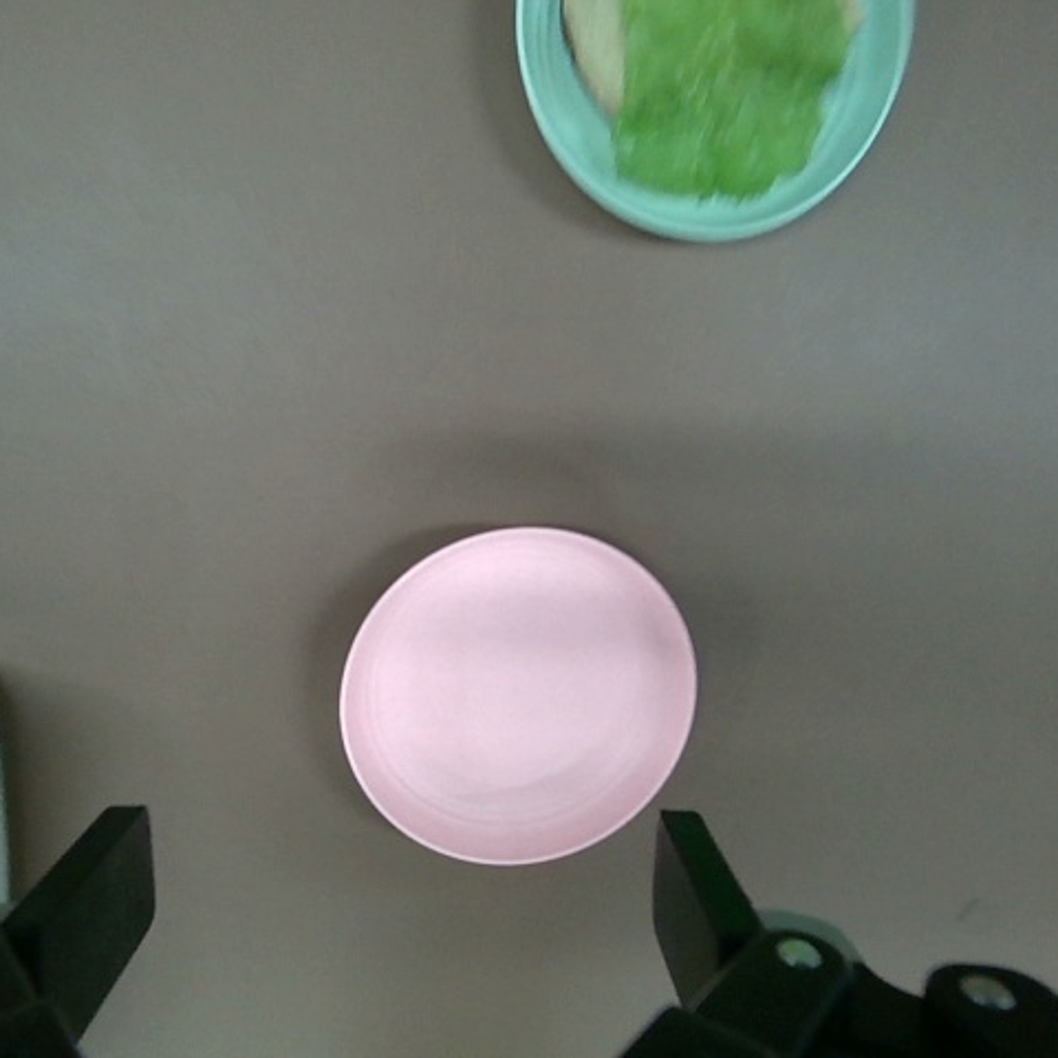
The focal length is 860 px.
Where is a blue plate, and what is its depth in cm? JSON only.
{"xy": [574, 126], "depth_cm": 41.9}
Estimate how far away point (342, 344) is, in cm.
44.3
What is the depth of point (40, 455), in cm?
43.8
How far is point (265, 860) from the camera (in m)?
0.503
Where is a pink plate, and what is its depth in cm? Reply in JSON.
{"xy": [521, 673], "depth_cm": 49.2}
